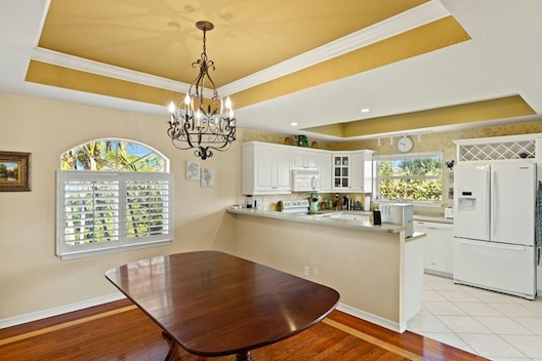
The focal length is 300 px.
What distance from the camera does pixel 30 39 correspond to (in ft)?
6.36

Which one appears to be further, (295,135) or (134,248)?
(295,135)

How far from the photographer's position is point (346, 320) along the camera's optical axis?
328cm

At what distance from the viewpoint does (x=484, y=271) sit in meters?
4.17

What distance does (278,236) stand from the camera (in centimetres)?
428

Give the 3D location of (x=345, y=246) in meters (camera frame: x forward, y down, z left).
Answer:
(3.48, 0.77, -0.87)

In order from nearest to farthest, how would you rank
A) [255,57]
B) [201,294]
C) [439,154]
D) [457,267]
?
[201,294] < [255,57] < [457,267] < [439,154]

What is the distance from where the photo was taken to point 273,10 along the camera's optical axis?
6.94 ft

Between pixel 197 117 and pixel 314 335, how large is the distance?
2.34 meters

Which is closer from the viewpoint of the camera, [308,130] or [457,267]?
[457,267]

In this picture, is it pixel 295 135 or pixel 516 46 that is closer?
pixel 516 46

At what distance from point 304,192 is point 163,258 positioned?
362cm

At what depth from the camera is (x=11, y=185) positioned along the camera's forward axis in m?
3.09

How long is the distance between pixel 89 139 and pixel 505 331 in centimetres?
501

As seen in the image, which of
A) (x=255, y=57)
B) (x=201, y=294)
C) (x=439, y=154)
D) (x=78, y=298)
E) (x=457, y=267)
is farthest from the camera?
(x=439, y=154)

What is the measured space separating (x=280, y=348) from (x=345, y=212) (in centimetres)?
372

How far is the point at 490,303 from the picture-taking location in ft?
12.3

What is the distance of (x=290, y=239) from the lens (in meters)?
4.11

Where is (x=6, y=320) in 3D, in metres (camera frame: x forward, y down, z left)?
(3.06, 1.46, 2.76)

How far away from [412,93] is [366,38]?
3.19 ft

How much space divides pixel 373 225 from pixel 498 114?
2.56 m

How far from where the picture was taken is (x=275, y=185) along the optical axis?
5185 millimetres

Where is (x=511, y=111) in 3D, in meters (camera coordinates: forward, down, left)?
(4.03, -0.92, -3.19)
